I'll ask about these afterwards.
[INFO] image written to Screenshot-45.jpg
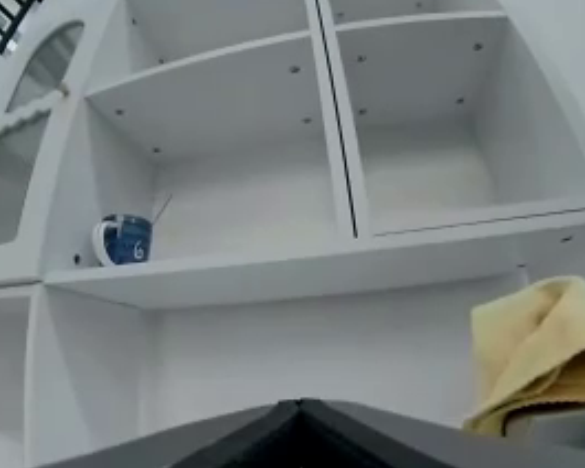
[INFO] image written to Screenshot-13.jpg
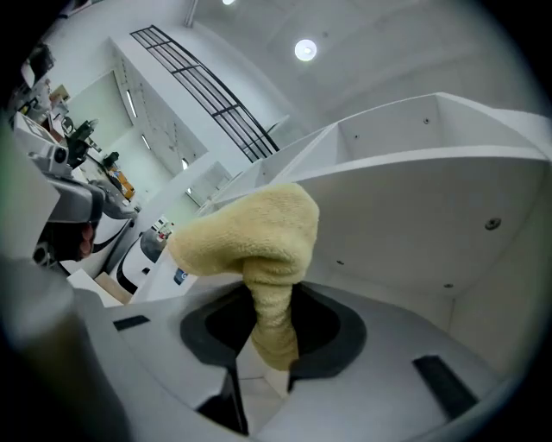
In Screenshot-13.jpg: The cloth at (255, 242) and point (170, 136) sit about 415 cm from each other.
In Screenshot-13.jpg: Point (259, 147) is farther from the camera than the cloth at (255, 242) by 247 cm.
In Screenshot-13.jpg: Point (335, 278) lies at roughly 25 cm from the camera.
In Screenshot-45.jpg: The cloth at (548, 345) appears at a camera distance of 12 cm.
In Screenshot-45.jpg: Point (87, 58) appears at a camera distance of 51 cm.
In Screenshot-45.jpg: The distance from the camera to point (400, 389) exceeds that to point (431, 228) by 18 cm.
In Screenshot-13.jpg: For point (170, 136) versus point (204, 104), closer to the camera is point (204, 104).
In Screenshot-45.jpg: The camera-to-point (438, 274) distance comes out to 45 cm.
